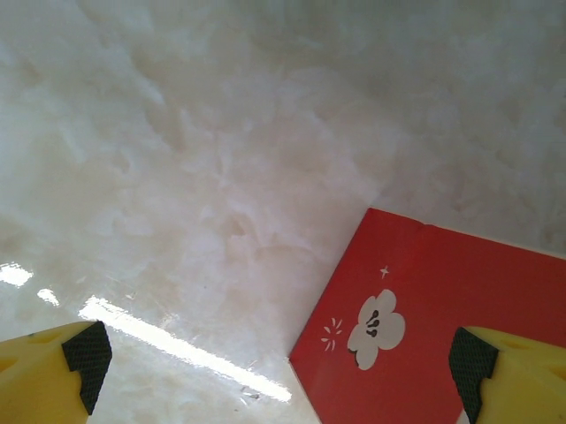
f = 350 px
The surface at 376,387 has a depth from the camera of 5.6 inches.
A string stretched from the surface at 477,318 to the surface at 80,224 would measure 7.1 inches.
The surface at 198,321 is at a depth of 7.8 inches.
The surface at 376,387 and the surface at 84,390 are 4.3 inches apart.
